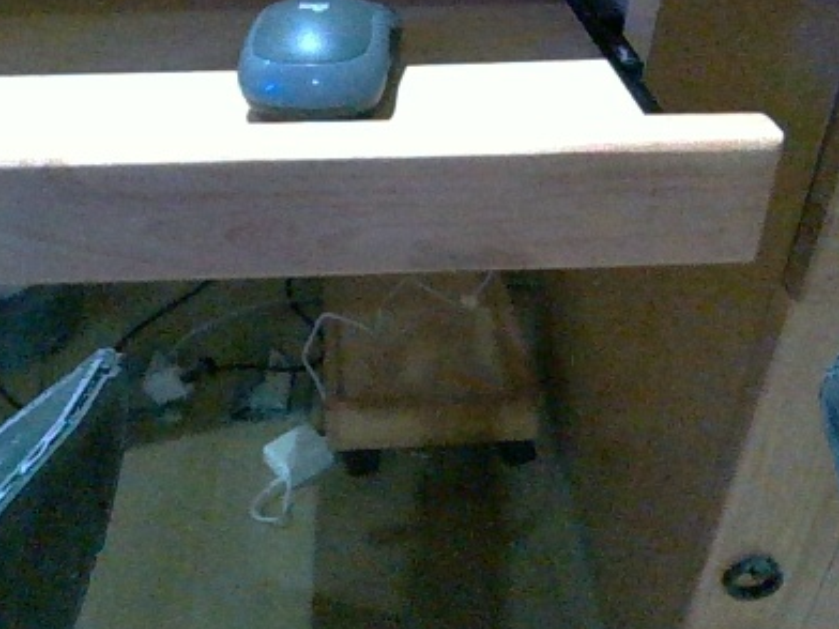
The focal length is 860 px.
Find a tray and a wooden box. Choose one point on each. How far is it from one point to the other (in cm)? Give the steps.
Tray: pixel (247, 185), depth ≈ 24.8 cm
Wooden box: pixel (420, 377), depth ≈ 96.9 cm
Gap across the image ≈ 22.2 cm
Depth gap = 96.9 - 24.8 = 72.1 cm
Total distance = √(gap across the image² + depth gap²) = √(22.2² + 72.1²) = 75.4 cm
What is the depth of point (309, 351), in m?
1.06
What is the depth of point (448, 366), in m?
0.98
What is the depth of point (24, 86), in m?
0.33
